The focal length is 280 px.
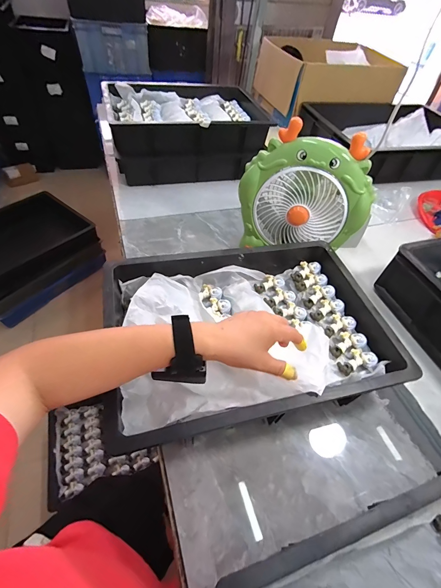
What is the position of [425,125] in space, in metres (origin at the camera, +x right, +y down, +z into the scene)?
(0.796, -0.653, 1.104)

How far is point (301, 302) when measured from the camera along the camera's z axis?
0.576 m

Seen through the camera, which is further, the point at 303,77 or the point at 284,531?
the point at 303,77

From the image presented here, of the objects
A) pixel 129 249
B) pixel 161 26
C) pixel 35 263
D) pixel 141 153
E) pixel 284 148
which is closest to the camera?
pixel 284 148

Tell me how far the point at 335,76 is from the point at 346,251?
0.752m

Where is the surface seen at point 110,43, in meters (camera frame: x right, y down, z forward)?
(-0.706, -1.611, 1.827)

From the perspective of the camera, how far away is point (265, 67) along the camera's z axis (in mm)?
1209

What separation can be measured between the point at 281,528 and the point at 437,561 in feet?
0.627

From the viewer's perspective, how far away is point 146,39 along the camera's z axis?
183.4 centimetres

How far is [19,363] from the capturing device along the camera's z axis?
26.9 centimetres

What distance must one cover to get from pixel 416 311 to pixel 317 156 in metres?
0.356

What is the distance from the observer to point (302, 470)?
0.402 m

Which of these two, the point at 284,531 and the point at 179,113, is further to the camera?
the point at 179,113

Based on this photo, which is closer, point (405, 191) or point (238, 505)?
point (238, 505)

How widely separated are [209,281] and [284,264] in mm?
175

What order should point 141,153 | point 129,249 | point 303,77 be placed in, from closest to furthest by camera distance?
point 129,249
point 141,153
point 303,77

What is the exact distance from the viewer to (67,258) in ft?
5.062

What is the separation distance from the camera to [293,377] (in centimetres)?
35.5

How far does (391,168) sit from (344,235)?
53.0 cm

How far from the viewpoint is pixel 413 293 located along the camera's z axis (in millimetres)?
568

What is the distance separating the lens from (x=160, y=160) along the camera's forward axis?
77.4 centimetres

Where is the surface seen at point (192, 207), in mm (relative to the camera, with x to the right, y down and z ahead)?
(-81, -254, 833)

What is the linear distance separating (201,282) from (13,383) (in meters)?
0.353
